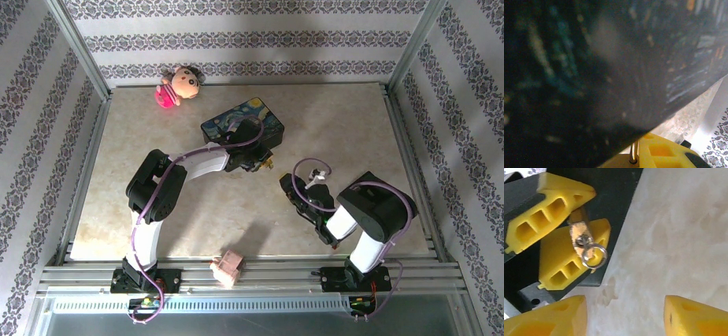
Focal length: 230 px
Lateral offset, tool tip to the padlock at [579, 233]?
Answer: 2.8 centimeters left
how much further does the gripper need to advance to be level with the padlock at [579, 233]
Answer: around 5.4 centimeters
